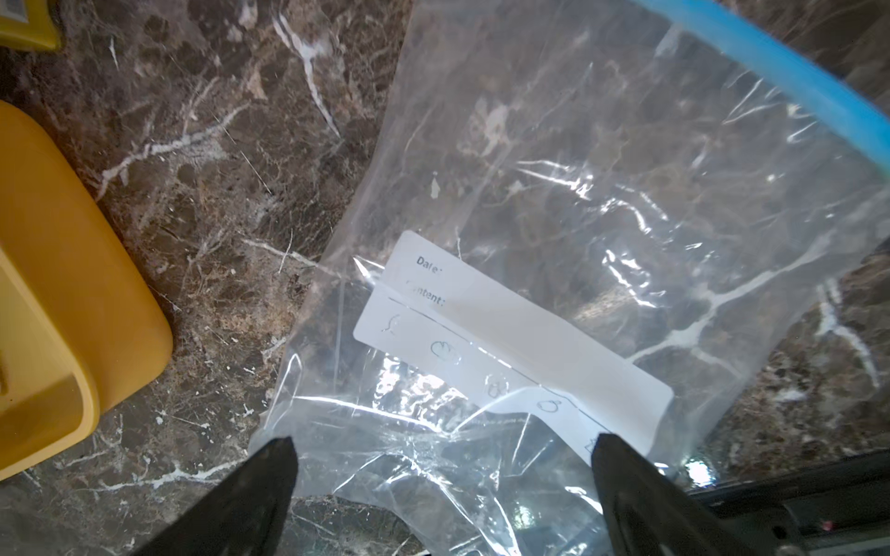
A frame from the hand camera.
In normalised coordinates running from -1 at the left edge to +1 at the right edge, is the yellow tray at column 85, row 329's horizontal coordinate positive or negative?
negative
Rotating the image by a half turn, which half holds the blue zip strip, left or right?
left
If the yellow tray at column 85, row 329 is the target, which direction of camera turn would worsen the aim, right or left?
right
Taking max over x of the image's centre point and the blue zip strip, which would be picked, the object or the centre?
the object
